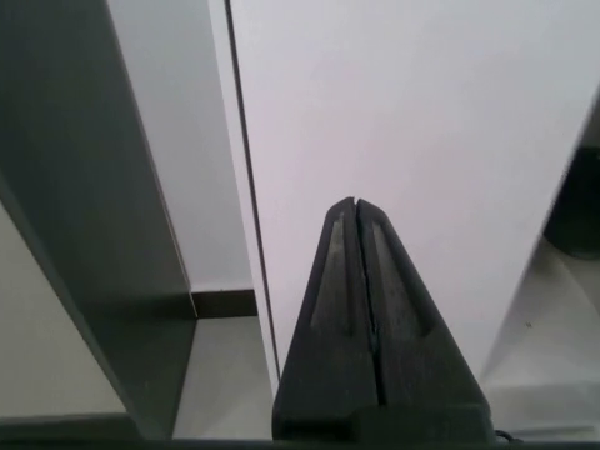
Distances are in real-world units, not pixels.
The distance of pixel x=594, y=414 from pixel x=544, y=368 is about 14.5 cm.
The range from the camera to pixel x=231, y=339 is 75.1 cm.
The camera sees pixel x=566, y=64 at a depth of 26.1 cm.
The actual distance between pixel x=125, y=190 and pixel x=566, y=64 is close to 47.4 cm.
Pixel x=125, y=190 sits 51.5 cm from the camera.
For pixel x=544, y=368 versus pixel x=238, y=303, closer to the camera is pixel x=544, y=368.
